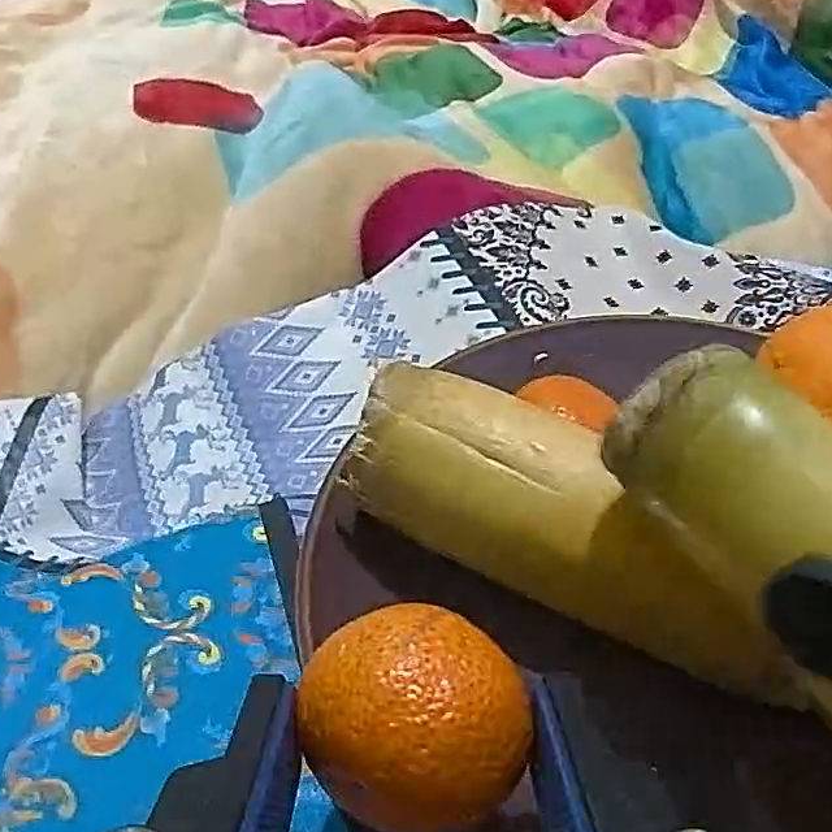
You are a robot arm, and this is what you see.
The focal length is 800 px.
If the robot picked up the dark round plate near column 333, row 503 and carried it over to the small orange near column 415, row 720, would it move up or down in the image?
Down.
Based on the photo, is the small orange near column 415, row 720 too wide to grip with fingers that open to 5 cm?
Nope.
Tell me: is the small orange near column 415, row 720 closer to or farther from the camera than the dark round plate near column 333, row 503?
Closer.
